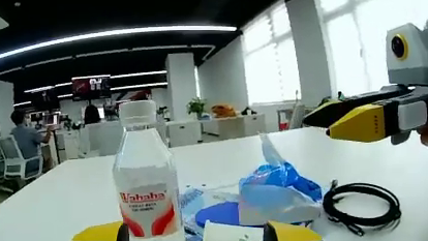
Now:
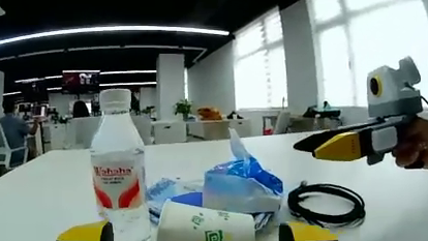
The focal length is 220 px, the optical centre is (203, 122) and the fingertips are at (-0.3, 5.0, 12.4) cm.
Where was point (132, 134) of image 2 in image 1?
[160, 151]
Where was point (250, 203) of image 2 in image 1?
[290, 212]
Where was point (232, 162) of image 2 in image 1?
[265, 168]
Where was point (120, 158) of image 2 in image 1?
[149, 181]
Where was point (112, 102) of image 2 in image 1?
[133, 117]
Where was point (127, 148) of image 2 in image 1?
[154, 163]
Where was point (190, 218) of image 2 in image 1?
out of view
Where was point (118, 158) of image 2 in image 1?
[147, 181]
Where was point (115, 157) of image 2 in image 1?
[143, 179]
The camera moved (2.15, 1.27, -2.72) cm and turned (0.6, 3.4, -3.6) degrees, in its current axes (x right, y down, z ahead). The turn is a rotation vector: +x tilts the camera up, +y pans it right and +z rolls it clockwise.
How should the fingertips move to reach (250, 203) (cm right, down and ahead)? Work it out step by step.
In image 1: (290, 212)
Lens distortion: too large to triangulate
Estimated depth ~ 25.8 cm
Right of the camera ~ 6.0 cm
Down from the camera ~ 10.1 cm
Offset = (right, down, depth) - fingertips = (6.0, 10.1, 25.8) - (-0.3, 5.0, 12.4) = (6.3, 5.1, 13.4) cm
Between the fingers? no
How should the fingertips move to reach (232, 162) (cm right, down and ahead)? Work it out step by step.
In image 1: (265, 168)
Lens distortion: too large to triangulate
Estimated depth ~ 29.0 cm
Right of the camera = (x - centre x) * depth / focal length = (232 - 203) * 29.0 / 220 = 3.8 cm
Down from the camera = (y - centre y) * depth / focal length = (162 - 122) * 29.0 / 220 = 5.3 cm
Offset = (right, down, depth) - fingertips = (3.8, 5.3, 29.0) - (-0.3, 5.0, 12.4) = (4.1, 0.3, 16.6) cm
Between the fingers? no
